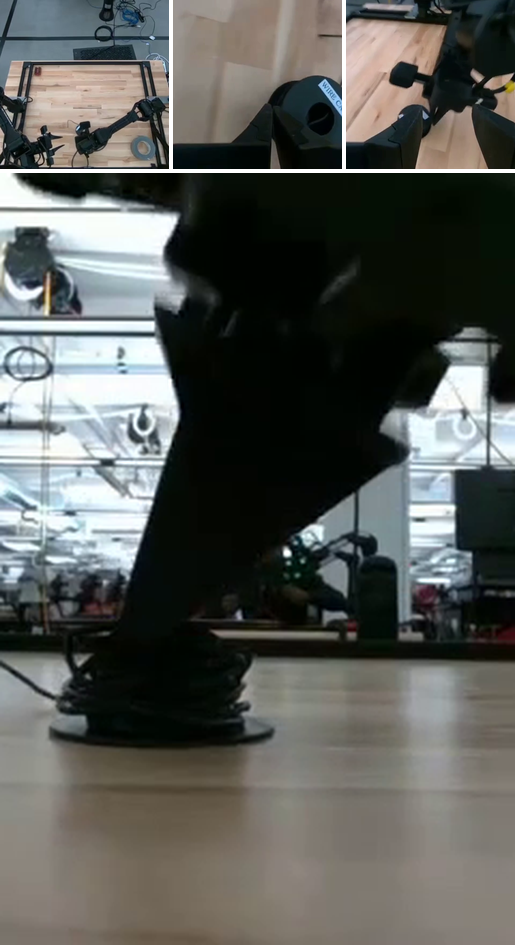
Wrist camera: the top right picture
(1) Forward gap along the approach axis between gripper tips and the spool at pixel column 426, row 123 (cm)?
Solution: 16.1 cm.
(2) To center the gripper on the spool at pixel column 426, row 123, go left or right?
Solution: Left.
